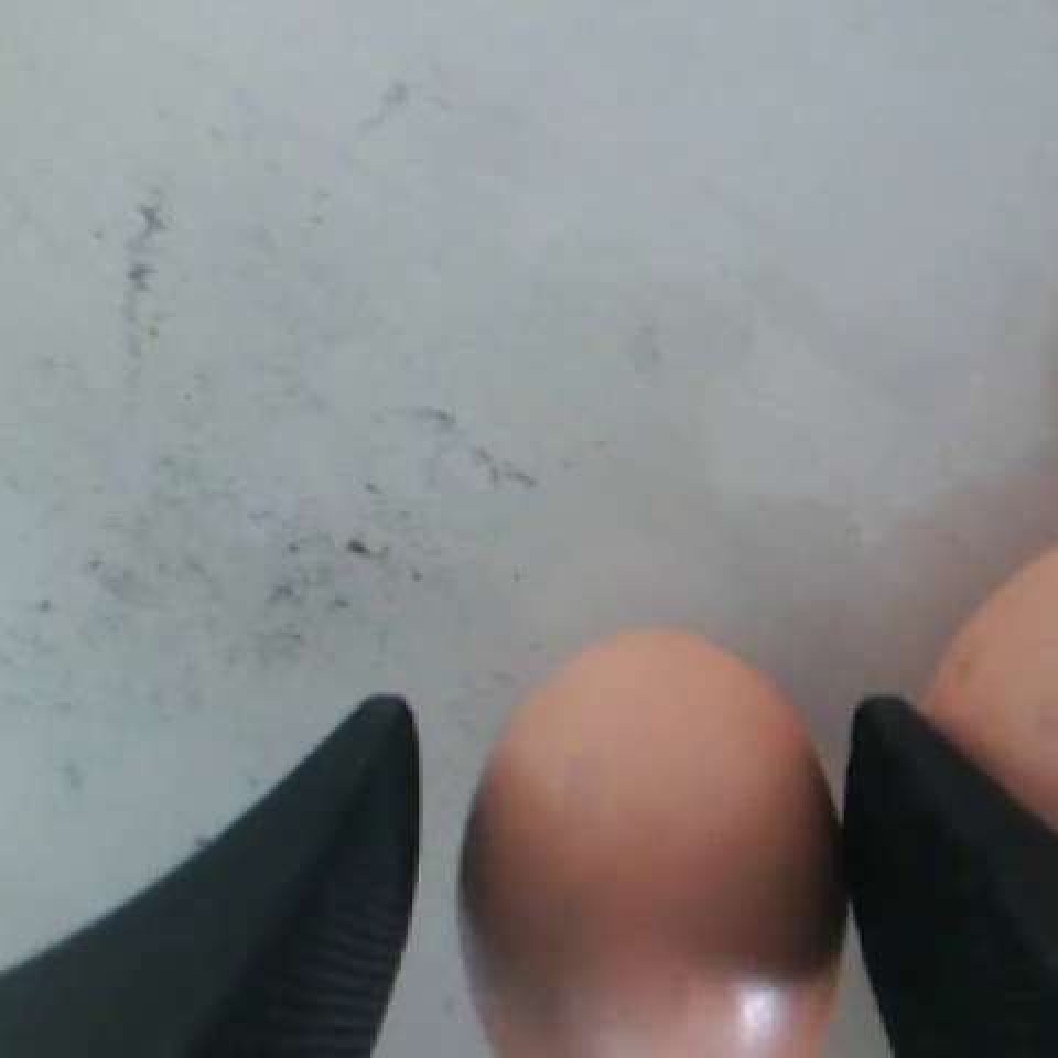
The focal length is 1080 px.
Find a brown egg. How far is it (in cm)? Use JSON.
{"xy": [655, 904], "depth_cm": 10.1}
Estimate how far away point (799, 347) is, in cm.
13.7
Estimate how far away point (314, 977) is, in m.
0.082
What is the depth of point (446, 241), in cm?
13.6
